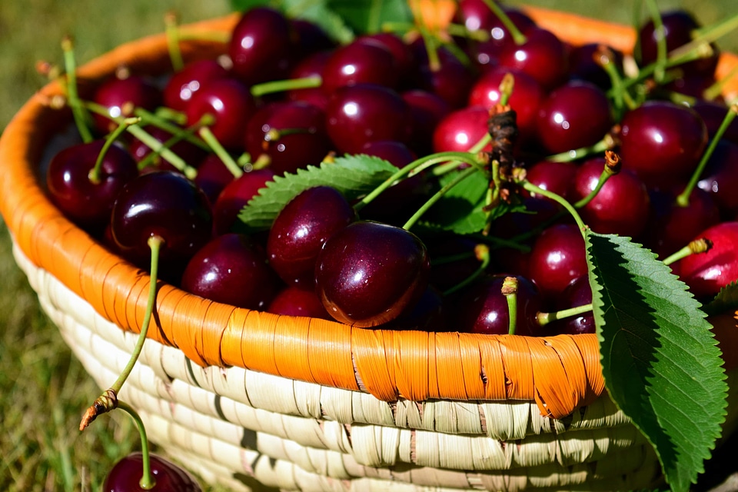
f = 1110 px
Along the camera's viewing axis, the cherry at <370, 273> is 227 millimetres out.
Along the camera's viewing axis, the green leaf at <324, 174> is 259 millimetres out.
Along the camera's viewing axis, the cherry stem at <114, 389> is 226 millimetres out.
